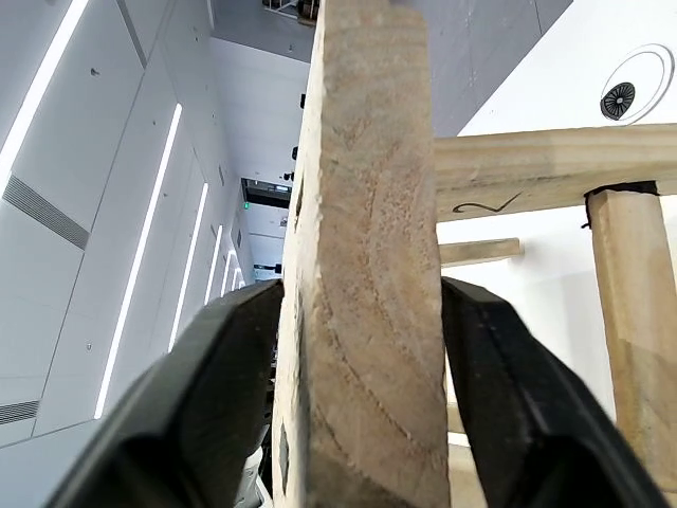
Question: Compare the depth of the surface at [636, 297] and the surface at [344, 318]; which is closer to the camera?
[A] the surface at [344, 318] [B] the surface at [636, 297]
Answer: A

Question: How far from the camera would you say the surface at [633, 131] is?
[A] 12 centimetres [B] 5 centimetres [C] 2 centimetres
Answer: A

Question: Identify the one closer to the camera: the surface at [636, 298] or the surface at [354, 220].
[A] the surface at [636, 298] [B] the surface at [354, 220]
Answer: B

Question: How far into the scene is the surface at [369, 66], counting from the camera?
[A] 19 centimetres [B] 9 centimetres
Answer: B

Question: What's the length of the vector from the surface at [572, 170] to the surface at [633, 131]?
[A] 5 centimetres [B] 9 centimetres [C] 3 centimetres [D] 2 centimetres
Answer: C

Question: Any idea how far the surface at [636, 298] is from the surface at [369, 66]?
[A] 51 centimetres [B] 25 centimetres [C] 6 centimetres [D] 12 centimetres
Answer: D

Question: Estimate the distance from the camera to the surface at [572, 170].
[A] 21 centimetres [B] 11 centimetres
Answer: B

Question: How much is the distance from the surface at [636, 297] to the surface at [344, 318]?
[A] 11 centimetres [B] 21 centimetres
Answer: A

